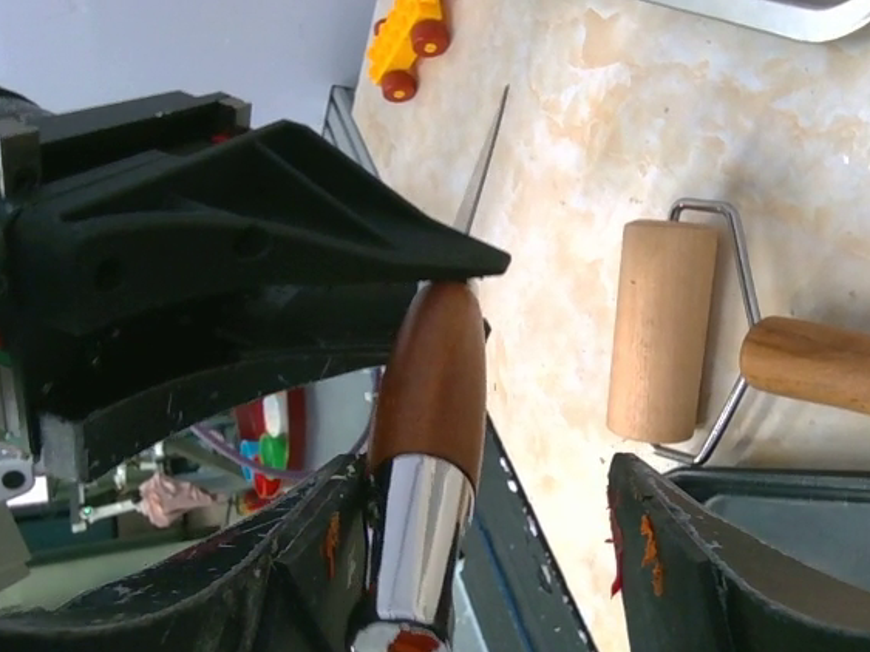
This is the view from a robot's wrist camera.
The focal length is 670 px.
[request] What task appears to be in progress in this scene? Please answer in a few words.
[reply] Gripping or handing over a tool.
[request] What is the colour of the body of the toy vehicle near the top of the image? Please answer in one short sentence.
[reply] The body of the toy vehicle is yellow.
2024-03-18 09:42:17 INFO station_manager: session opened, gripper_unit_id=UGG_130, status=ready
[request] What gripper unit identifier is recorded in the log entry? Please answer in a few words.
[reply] The identifier is UGG_130.
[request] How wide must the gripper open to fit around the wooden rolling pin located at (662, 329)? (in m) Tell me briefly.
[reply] 0.039 m, roughly.
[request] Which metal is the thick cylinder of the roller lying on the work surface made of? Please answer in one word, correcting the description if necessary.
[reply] Wood
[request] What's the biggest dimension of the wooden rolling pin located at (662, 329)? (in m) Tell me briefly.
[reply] I'd put the wooden rolling pin located at (662, 329) at 0.095 m.
